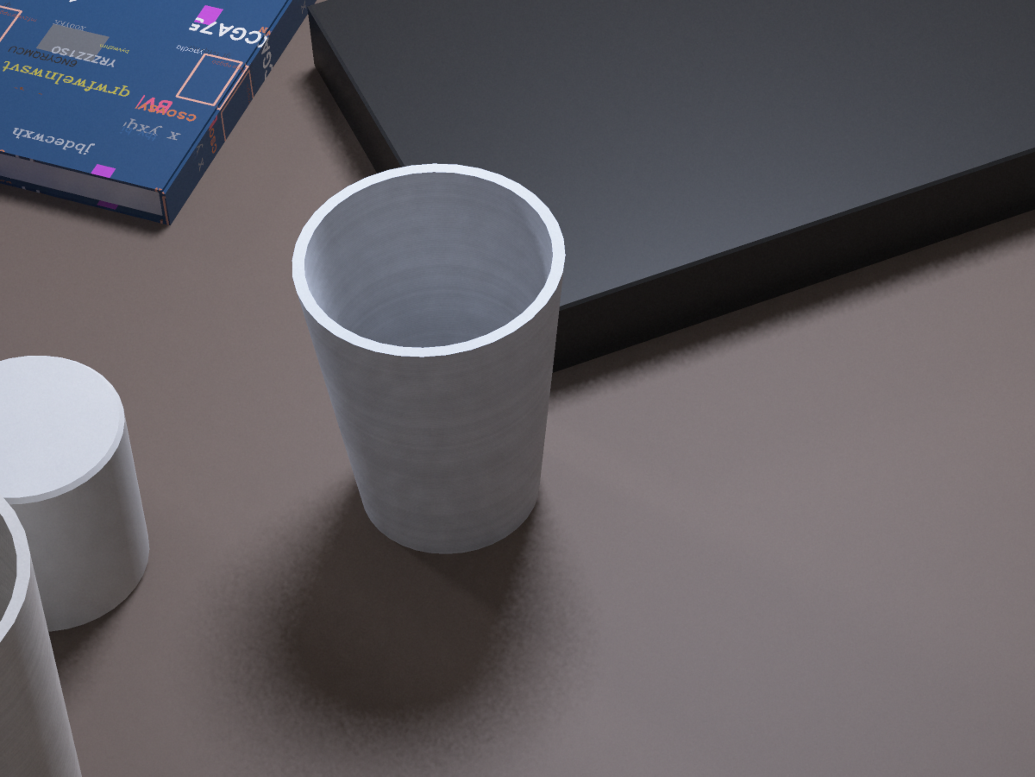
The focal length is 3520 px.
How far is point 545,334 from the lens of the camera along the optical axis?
2.807ft

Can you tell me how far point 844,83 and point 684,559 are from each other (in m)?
0.162

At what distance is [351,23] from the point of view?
1.010 m

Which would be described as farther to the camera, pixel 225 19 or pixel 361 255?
pixel 225 19

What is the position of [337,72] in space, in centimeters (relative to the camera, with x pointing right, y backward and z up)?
(-5.1, -100.7, 9.0)

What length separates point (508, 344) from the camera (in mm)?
842

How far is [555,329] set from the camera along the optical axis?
34.03 inches

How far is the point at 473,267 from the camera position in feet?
2.938

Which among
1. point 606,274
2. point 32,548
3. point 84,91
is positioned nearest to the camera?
point 32,548

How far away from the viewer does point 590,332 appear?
938 millimetres

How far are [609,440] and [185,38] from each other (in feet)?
0.638

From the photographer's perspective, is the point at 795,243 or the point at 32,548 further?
the point at 795,243

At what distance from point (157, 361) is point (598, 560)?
0.462 ft

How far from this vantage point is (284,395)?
94.4 centimetres

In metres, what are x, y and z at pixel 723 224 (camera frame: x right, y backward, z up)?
(0.055, -0.946, 0.044)

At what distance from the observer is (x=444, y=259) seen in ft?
2.939

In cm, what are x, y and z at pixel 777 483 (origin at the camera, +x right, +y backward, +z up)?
(6.8, -91.3, -2.5)

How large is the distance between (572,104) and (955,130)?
0.106 metres

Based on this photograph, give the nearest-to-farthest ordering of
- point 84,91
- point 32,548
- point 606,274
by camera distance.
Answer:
1. point 32,548
2. point 606,274
3. point 84,91

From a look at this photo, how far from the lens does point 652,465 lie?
36.22 inches

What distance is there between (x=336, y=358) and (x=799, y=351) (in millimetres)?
152

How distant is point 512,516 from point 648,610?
0.044 meters

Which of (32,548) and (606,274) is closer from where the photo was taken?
(32,548)
